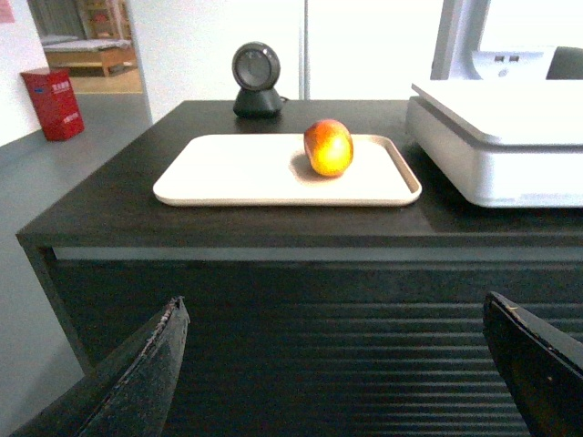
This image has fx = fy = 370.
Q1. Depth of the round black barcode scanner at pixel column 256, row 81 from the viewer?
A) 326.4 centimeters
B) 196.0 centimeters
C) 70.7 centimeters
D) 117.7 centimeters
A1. C

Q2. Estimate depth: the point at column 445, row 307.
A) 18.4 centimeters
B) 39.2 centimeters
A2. B

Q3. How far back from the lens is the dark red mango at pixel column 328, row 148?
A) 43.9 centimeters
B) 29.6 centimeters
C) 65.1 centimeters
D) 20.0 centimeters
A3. A

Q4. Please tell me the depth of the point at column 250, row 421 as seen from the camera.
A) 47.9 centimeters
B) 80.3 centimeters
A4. A

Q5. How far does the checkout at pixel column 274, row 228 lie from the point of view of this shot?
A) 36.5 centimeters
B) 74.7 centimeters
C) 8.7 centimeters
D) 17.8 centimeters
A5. A

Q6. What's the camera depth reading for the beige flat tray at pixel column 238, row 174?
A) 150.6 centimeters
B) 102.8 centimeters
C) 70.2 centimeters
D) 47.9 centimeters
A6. D

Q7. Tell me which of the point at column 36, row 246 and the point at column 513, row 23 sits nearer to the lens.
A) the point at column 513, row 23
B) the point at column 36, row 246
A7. B

